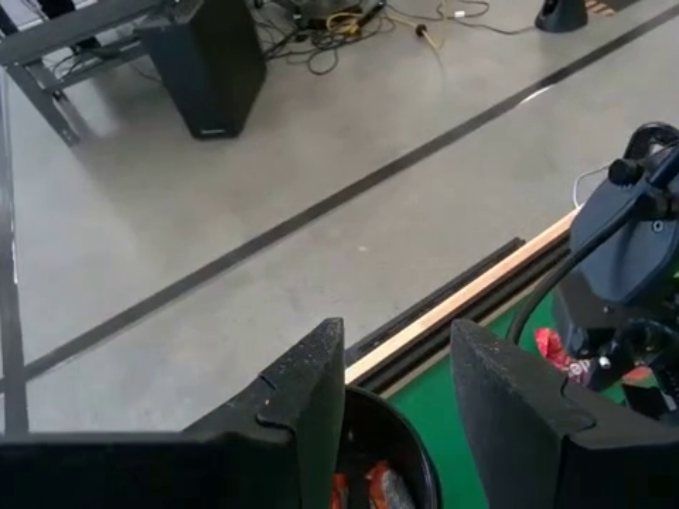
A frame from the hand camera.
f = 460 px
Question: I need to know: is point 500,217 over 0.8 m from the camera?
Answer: Yes

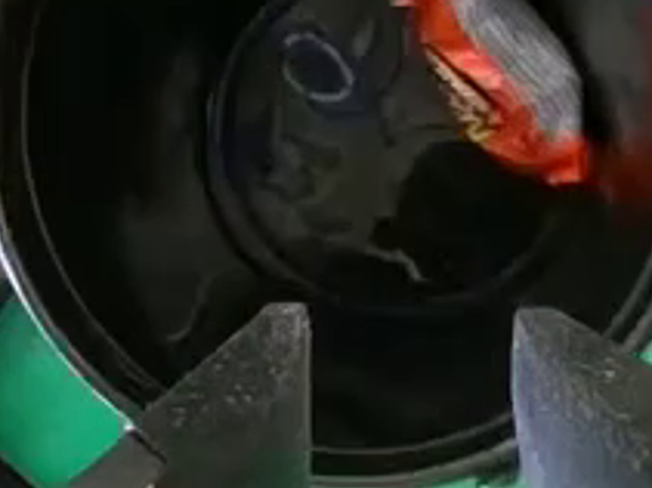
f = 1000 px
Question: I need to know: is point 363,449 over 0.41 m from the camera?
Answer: No

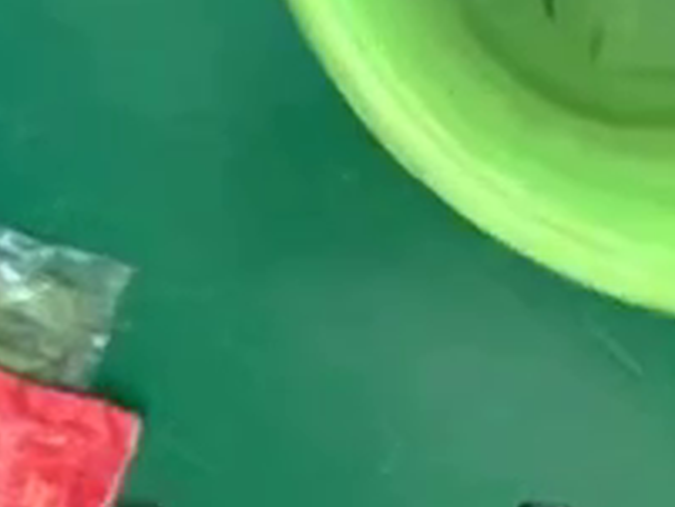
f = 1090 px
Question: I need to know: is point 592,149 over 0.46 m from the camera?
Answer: No

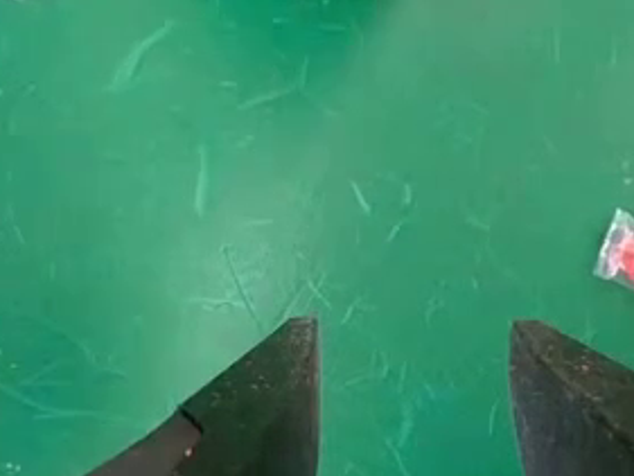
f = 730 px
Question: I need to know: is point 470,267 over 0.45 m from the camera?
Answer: No

